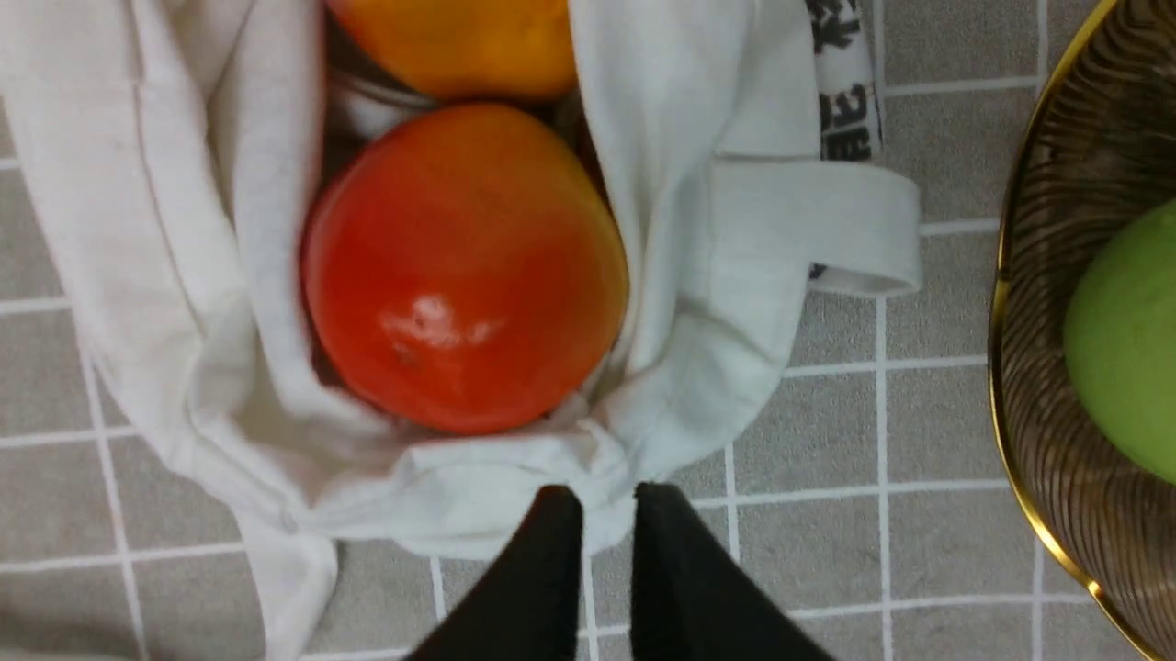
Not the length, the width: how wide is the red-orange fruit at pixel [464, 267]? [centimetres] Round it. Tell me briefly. Roughly 7 cm.
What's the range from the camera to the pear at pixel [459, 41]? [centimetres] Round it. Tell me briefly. Maybe 16 cm.
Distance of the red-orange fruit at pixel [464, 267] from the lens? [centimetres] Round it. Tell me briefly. 16 cm, roughly.
